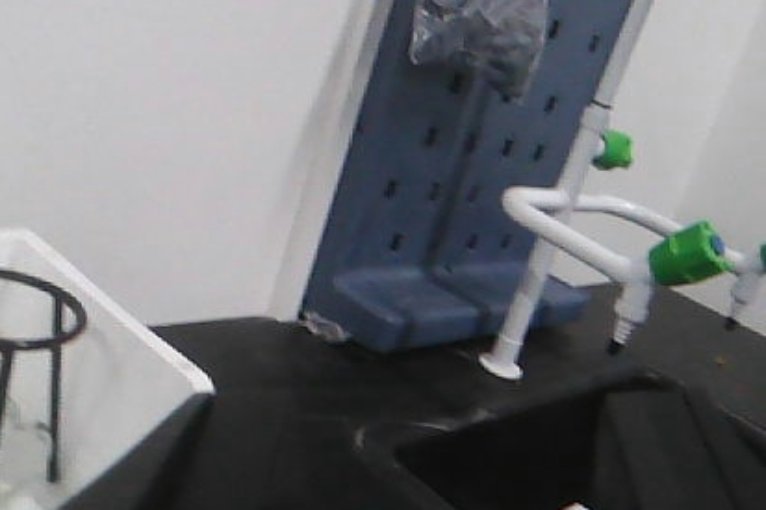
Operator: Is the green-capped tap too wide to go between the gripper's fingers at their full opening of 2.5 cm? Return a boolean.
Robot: true
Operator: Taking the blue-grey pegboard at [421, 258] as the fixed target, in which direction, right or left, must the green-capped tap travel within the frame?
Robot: left
